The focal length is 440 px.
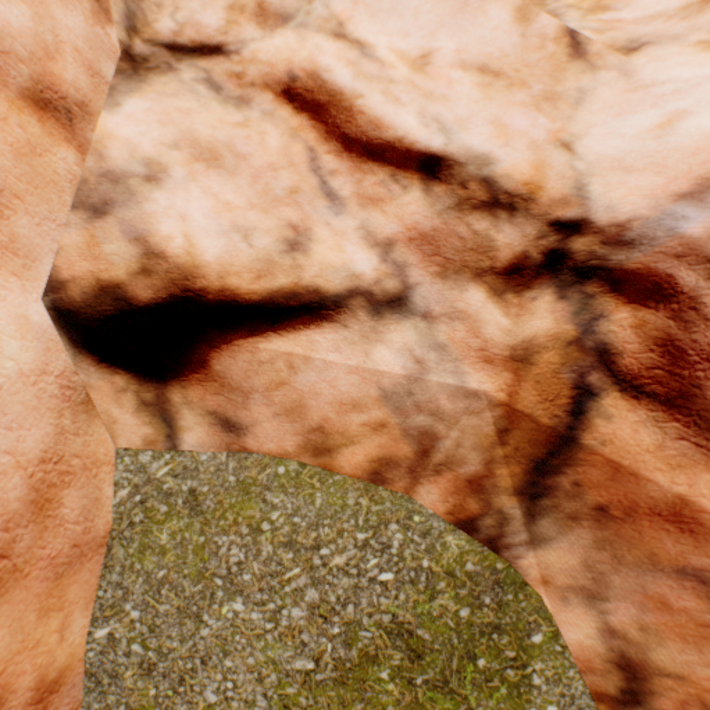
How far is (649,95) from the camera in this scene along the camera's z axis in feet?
11.0

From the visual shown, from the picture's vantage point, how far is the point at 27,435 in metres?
2.40

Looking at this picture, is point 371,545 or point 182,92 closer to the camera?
point 371,545

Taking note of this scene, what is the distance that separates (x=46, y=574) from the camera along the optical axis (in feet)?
7.71

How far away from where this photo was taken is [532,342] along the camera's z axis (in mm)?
2839

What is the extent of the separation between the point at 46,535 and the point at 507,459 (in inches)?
109

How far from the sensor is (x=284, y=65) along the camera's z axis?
390 centimetres

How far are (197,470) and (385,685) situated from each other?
5.83 ft

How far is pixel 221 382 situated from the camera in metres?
2.82

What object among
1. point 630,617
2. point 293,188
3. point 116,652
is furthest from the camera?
point 293,188

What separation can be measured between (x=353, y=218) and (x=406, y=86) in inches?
51.5

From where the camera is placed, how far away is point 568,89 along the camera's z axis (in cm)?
354

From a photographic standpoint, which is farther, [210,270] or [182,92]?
[182,92]

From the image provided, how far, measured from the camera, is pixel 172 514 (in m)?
2.79

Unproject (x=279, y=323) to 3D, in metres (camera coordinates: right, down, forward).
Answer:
(-0.49, -0.20, 2.84)

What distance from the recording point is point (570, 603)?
2.89m

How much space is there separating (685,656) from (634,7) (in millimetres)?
4921

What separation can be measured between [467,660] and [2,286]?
361cm

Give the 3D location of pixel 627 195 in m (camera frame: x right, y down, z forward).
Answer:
(1.77, -1.04, 3.04)

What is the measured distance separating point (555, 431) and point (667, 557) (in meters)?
0.89

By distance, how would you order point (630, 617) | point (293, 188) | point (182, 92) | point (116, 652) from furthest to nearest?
1. point (182, 92)
2. point (293, 188)
3. point (630, 617)
4. point (116, 652)

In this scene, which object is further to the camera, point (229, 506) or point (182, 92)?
point (182, 92)

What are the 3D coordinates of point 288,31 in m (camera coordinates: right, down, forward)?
(-0.62, -2.93, 4.03)
